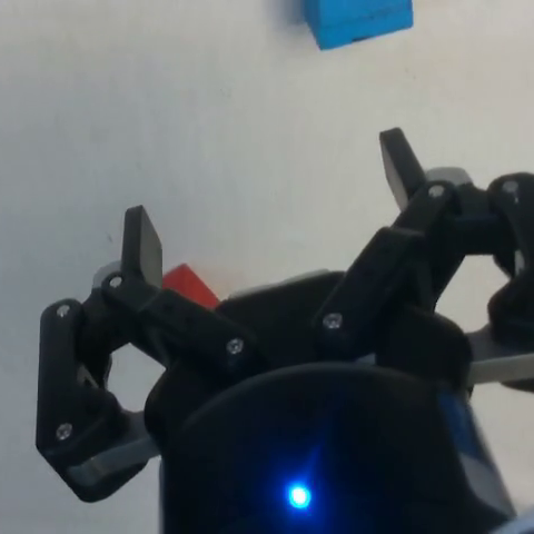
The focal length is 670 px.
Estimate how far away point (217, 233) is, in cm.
49.9
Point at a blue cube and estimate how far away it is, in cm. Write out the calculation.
Location: (339, 22)
Edge pixels: (309, 24), (412, 24)
Apparent span = 412 − 309 = 103 px
Actual span ≈ 5.3 cm
Depth = focal length × actual span ÷ apparent span = 670 × 5.3 ÷ 103 = 34.5 cm
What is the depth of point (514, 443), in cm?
66.0
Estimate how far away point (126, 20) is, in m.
0.40
